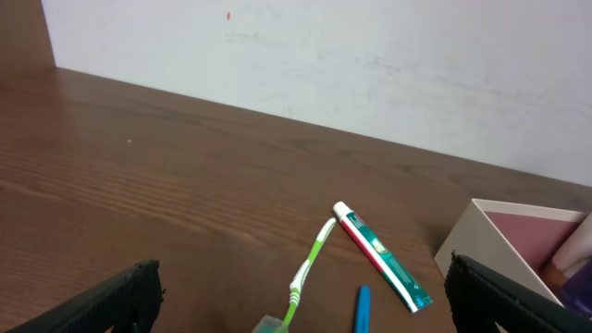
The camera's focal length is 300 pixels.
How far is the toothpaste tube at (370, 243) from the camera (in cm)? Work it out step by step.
True span ~ 14.3 cm
Edge pixels: (338, 203), (422, 307)
Span in pixels = sqrt((422 - 338)**2 + (307 - 203)**2) = 134 px
Distance = focal length * true span / span in pixels = 300 * 14.3 / 134 = 32.0 cm
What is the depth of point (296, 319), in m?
0.26
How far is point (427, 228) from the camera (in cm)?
39.9
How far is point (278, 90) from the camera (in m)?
0.60
